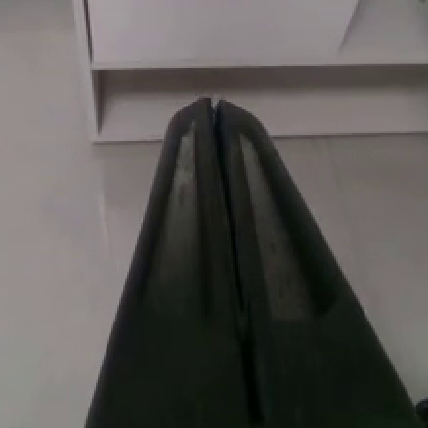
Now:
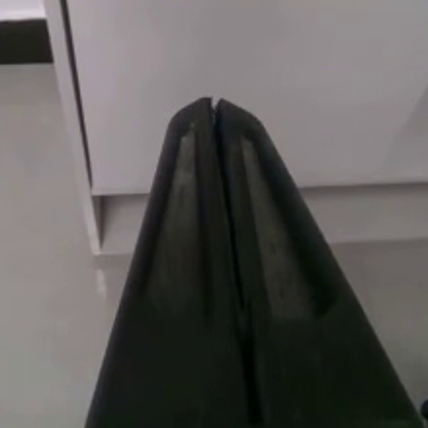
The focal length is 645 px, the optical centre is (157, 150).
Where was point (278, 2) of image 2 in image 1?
out of view
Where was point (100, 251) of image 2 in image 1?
[98, 137]
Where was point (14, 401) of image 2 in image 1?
[24, 260]
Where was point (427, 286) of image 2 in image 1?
[388, 172]
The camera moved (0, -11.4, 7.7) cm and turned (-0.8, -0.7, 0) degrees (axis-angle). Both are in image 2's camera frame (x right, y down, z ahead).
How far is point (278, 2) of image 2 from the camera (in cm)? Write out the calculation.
Same point in image 1: out of view, so can't triangulate
Depth by eye ≈ 34.2 cm
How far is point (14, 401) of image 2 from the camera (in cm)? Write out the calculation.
Same point in image 1: (24, 260)
Lens distortion: small
Without the rotation = (24, 260) rotated by (0.8, 0.7, 0) degrees = (32, 250)
Parallax in y = 250 - 401 = -151 px
Pixels from centre = 250 - 150 = 100 px
Depth = (focal length * move down - pixels from centre * move ahead) / parallax = (645 * (-11.4) - 100 * 7.7) / (-151) = (-7353 - 770) / (-151) = -8123 / (-151) = 53.8 cm
